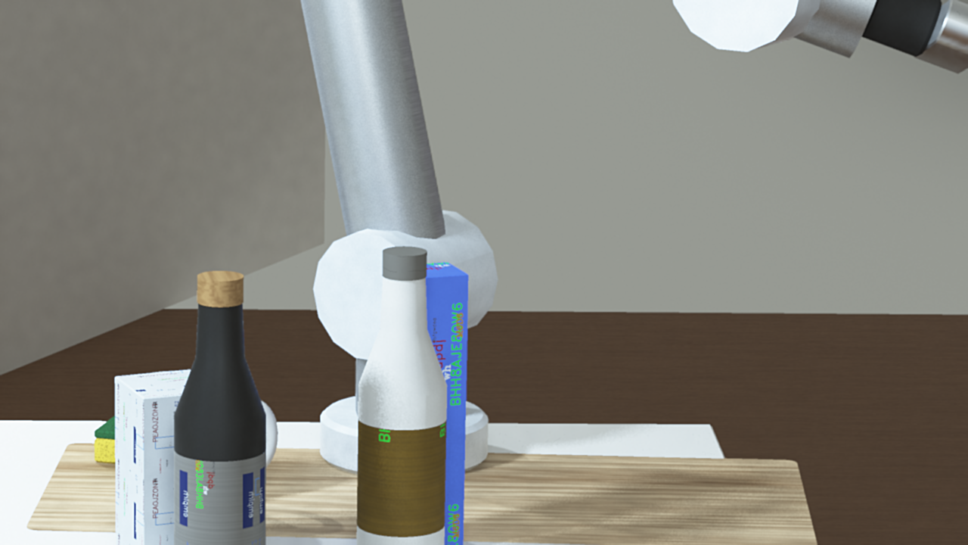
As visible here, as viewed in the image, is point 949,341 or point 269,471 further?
point 949,341

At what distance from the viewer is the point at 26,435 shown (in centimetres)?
267.0

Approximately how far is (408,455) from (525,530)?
191mm

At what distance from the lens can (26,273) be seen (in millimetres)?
6557

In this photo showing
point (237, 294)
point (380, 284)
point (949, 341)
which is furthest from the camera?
point (949, 341)

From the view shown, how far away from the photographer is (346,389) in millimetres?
6459

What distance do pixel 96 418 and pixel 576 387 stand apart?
3.047ft

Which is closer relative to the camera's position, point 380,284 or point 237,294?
point 237,294

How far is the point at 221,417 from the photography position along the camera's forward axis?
2.196 metres

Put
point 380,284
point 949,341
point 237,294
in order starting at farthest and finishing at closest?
point 949,341, point 380,284, point 237,294

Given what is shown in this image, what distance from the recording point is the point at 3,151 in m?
6.432

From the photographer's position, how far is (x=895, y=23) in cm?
225.6

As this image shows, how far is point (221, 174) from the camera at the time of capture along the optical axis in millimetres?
7214

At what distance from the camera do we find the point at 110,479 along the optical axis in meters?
2.553

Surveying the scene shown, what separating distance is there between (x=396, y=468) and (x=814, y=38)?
1.315ft

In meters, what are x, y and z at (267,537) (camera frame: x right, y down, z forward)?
(-0.154, 0.188, 2.427)

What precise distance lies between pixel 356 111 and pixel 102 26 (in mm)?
4225

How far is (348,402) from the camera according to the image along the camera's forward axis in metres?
2.647

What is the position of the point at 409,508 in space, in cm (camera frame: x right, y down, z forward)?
(-5.0, 15.9, 229.5)

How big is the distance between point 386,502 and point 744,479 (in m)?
0.392

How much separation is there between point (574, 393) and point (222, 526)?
4.268 meters

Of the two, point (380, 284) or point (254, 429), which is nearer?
point (254, 429)

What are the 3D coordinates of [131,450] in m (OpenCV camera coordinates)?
(-0.239, 0.121, 2.309)
